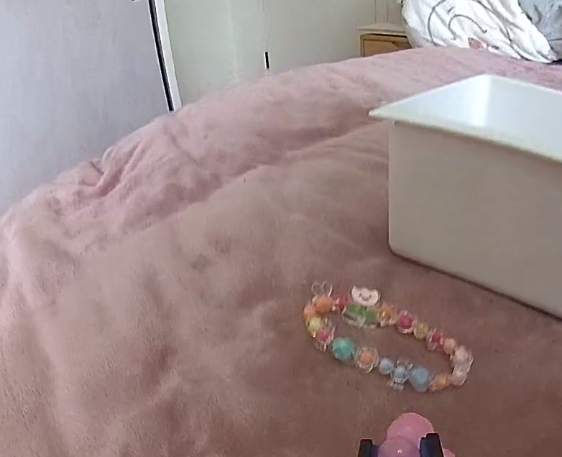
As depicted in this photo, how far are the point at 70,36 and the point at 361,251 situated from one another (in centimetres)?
146.6

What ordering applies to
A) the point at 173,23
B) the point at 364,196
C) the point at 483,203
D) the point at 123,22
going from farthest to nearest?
1. the point at 173,23
2. the point at 123,22
3. the point at 364,196
4. the point at 483,203

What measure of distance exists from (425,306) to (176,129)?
32.8cm

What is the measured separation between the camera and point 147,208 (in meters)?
0.36

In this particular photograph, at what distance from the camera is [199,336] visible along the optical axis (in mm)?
236

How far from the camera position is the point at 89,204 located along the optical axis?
38.9 cm

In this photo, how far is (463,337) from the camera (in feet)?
0.68

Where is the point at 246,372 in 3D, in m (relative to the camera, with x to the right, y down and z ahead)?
(-0.019, 0.070, 0.212)

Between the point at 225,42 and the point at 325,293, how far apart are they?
246.4cm

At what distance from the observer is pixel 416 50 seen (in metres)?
0.76

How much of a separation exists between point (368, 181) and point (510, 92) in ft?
0.46

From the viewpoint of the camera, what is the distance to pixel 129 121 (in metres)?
1.58

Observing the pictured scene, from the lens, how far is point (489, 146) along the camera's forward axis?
19.6cm

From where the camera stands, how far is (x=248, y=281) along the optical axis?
0.27 m

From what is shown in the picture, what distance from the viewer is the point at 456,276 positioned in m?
0.25

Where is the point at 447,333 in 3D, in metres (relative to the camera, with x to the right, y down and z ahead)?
(0.085, 0.053, 0.211)

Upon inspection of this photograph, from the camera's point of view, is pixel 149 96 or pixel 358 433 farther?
pixel 149 96

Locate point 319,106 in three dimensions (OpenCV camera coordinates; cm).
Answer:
(3.8, -13.9, 49.1)

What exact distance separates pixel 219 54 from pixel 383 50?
1.25 meters

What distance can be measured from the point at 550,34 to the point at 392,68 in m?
0.46

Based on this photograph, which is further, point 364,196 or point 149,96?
point 149,96

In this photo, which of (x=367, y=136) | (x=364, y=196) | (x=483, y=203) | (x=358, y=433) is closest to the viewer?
(x=358, y=433)

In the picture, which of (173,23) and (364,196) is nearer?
(364,196)
